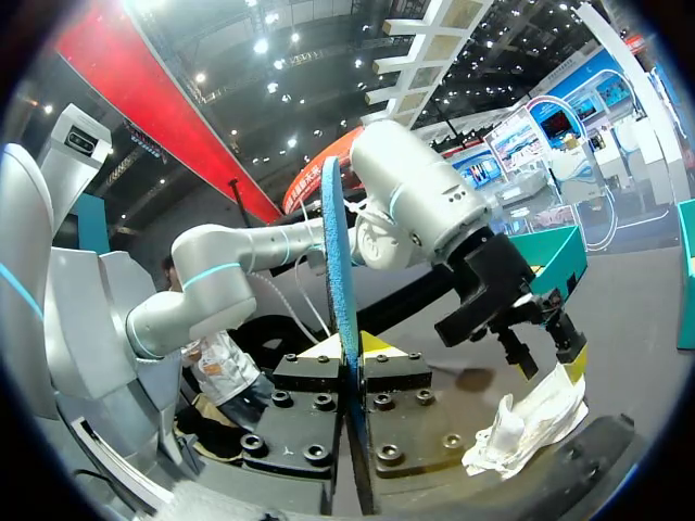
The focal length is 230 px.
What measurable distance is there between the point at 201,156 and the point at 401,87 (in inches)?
237.32

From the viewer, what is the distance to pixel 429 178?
220 mm

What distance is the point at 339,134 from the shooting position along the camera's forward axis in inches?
266.18

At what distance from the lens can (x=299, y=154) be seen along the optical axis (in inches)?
265.54

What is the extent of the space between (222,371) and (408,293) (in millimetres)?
2257

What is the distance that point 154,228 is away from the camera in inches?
201.14

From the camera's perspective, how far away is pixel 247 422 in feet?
3.17

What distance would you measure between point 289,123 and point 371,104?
261.8 centimetres

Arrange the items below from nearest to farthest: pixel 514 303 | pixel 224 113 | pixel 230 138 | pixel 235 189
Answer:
1. pixel 514 303
2. pixel 224 113
3. pixel 230 138
4. pixel 235 189

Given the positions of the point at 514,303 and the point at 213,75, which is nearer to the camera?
the point at 514,303

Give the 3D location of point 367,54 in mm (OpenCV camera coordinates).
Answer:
(391, -5057, 4377)

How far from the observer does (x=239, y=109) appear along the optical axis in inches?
176.96

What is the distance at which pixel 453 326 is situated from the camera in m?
0.18

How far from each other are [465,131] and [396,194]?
8.76 m

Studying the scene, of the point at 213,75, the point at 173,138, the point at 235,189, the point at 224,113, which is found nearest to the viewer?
the point at 213,75

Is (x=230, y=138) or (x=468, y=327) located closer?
(x=468, y=327)

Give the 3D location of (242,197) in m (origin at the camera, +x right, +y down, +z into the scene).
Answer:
(-3.466, -1.679, 6.584)

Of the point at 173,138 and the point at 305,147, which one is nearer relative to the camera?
the point at 173,138

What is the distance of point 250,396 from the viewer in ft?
3.40

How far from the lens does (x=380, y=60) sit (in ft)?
15.24

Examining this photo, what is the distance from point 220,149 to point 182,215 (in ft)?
7.96

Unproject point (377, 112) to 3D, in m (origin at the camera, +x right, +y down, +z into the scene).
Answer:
(0.805, -4.461, 6.499)

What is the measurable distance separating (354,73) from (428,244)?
6620 mm
